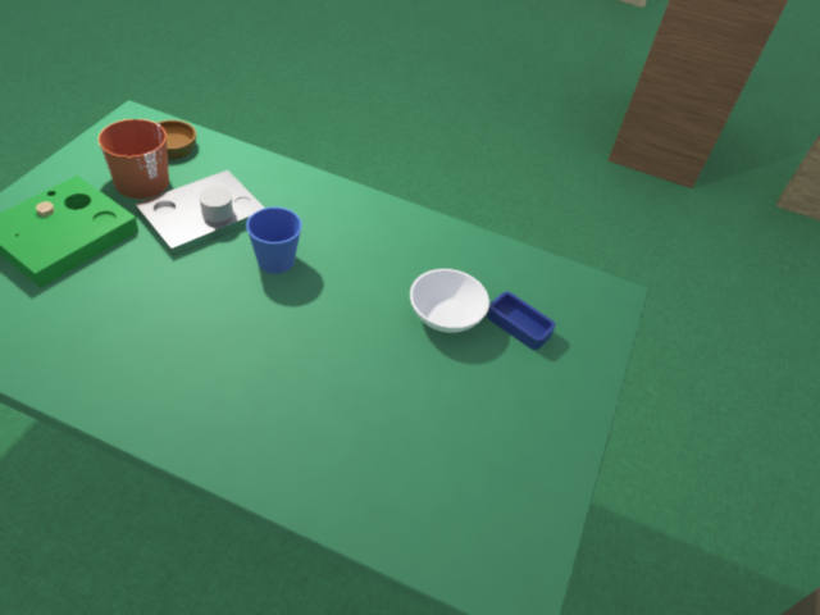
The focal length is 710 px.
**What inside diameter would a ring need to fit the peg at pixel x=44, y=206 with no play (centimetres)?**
approximately 2.4 cm

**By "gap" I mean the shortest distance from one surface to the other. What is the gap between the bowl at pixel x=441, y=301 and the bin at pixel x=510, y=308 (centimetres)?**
approximately 0.9 cm

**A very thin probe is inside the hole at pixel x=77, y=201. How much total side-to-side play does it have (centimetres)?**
approximately 4.2 cm

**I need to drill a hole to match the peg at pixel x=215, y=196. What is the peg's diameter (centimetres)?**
approximately 5.3 cm

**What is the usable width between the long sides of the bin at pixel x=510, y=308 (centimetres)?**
approximately 4.2 cm

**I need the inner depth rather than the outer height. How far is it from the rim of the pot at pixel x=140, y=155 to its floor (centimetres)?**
approximately 8.9 cm

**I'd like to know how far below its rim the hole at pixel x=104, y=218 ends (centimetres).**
approximately 0.6 cm

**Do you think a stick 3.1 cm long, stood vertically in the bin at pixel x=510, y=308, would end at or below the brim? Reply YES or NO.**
NO

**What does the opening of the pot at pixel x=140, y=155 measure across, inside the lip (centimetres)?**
approximately 10.4 cm

